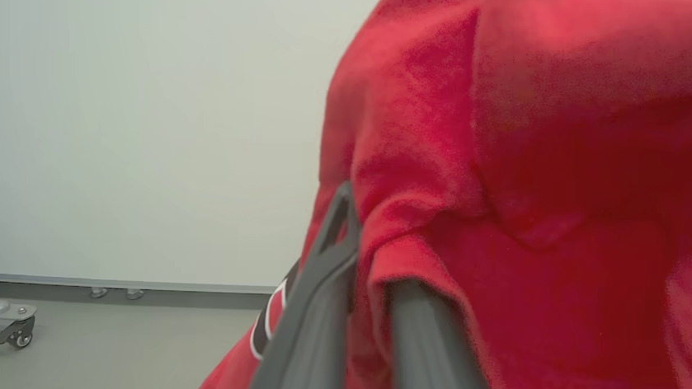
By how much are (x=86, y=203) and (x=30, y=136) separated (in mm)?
178

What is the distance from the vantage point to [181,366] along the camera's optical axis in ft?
2.753

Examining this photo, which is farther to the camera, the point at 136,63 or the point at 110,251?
the point at 110,251

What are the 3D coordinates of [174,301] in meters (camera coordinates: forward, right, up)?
(1.023, -0.422, -0.263)

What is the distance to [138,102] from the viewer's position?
0.823 meters

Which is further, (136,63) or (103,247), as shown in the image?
(103,247)

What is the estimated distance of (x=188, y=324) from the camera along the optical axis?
953 mm

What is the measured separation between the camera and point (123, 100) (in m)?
0.821

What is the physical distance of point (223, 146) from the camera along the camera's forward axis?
86.2 cm

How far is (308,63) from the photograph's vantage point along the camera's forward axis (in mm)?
810

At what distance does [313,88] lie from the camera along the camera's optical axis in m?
0.825

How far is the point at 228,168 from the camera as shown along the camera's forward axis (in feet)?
2.885

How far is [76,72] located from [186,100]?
0.225 metres

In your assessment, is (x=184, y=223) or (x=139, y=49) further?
(x=184, y=223)

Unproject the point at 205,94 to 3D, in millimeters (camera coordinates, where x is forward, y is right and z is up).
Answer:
(824, -290, 207)

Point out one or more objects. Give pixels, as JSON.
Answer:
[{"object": "jersey", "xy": [569, 154]}]

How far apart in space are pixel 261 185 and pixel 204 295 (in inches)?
14.23

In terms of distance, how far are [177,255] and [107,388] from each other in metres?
0.285
